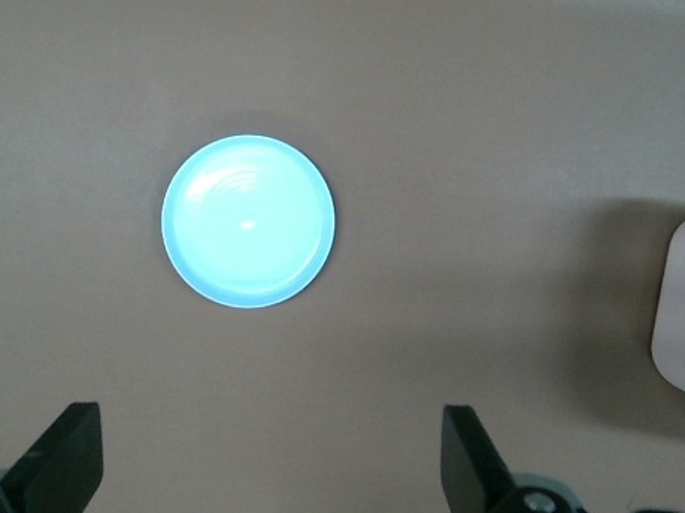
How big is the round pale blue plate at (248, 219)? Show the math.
Actual span ≈ 18.6 cm
Edge pixels: (161, 222), (335, 222)
Span in the image = 335 − 161 = 174 px
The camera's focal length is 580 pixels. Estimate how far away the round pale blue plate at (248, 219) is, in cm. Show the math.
Depth = focal length × actual span ÷ span in the image = 580 × 18.6 ÷ 174 = 62.0 cm
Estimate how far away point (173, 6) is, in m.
0.635
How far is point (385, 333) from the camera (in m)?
0.638
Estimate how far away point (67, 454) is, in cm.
13.0
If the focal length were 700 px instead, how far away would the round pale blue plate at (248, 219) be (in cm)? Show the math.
Depth = focal length × actual span ÷ span in the image = 700 × 18.6 ÷ 174 = 74.8 cm
